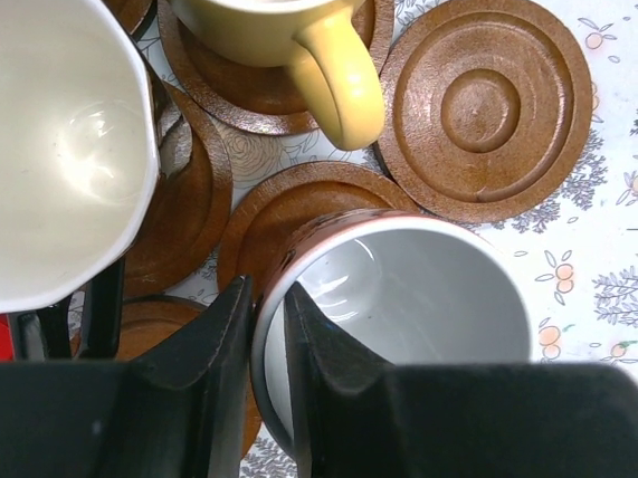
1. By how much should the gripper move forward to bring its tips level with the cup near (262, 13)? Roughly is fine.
3 cm
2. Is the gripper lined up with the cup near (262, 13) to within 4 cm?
no
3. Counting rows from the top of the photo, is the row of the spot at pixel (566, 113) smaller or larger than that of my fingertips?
smaller
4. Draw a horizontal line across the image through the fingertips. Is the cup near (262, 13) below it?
no
